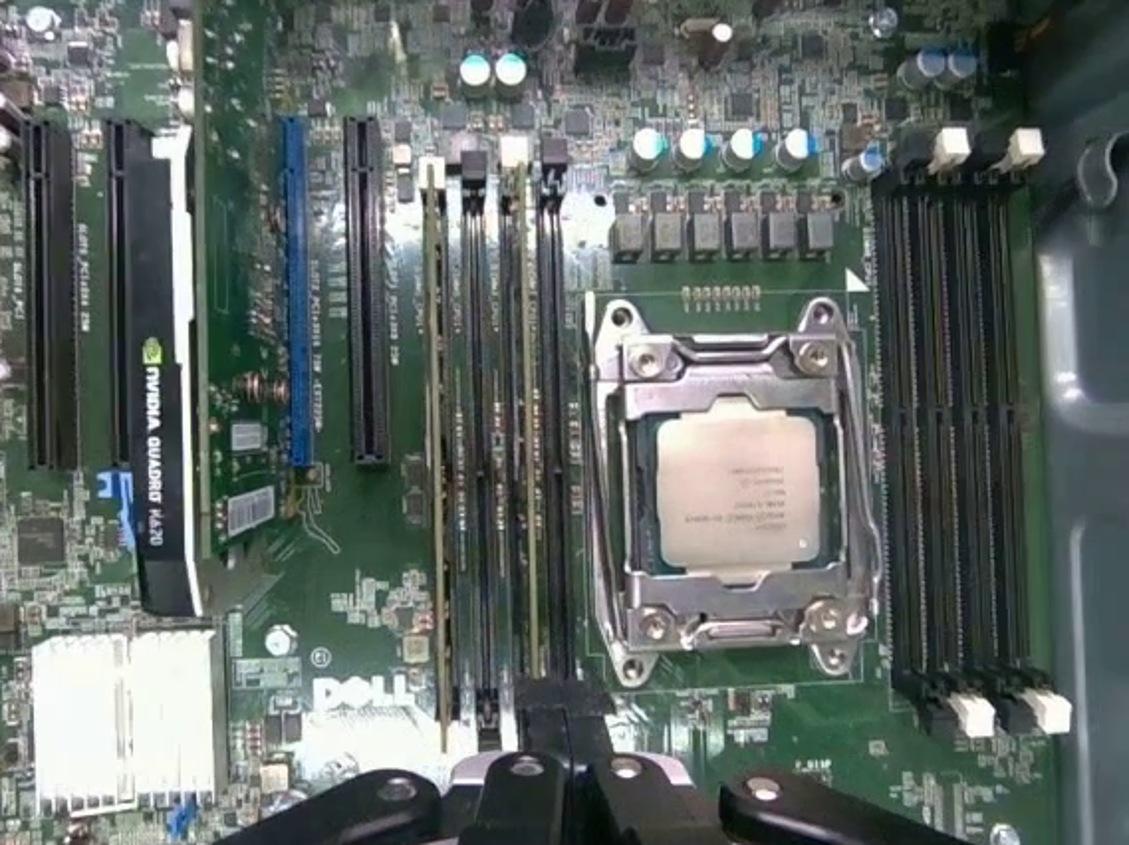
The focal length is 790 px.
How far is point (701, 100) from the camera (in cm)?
21.6
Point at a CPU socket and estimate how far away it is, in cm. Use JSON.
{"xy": [733, 526], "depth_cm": 20.6}
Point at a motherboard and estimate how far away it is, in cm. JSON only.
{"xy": [409, 334], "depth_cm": 21.0}
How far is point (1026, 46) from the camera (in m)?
0.213
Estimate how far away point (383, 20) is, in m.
0.212
